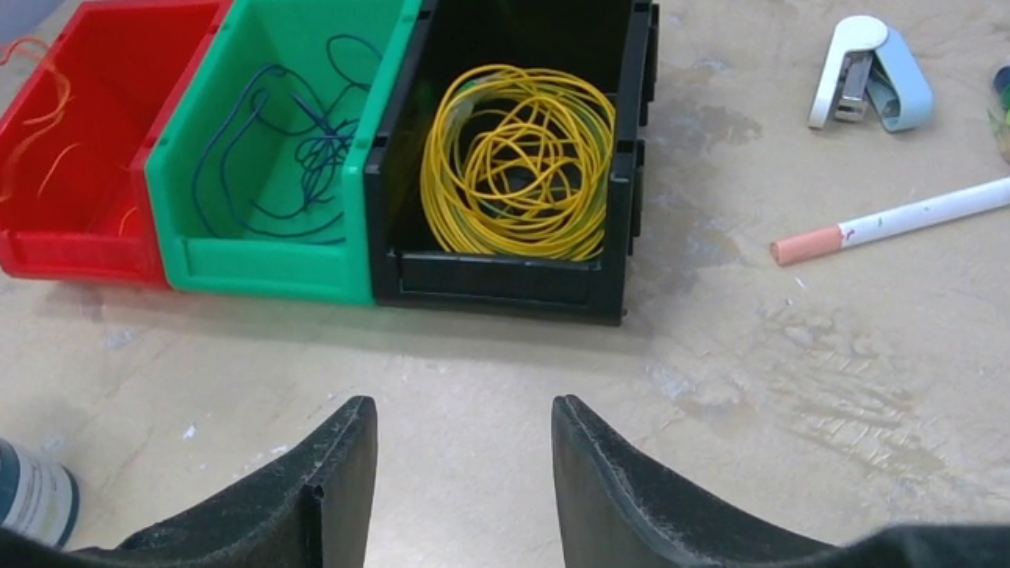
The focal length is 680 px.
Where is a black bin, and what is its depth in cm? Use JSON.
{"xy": [566, 19], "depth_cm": 36.9}
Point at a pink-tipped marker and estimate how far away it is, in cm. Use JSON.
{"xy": [948, 207], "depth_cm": 31.9}
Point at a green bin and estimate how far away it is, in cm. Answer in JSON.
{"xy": [256, 163], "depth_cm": 41.5}
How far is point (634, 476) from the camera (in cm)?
9.7
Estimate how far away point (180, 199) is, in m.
0.356
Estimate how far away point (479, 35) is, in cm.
38.5
